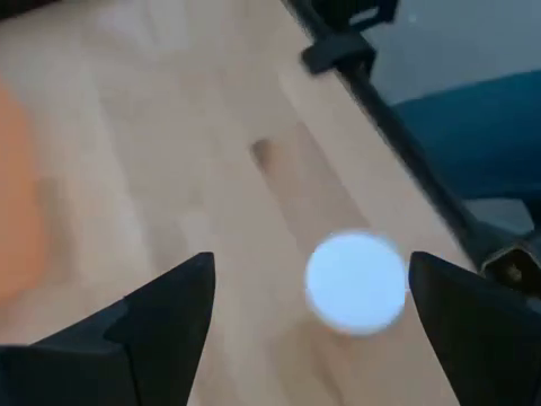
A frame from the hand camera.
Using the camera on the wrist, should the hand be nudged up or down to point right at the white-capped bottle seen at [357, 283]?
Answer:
Down.
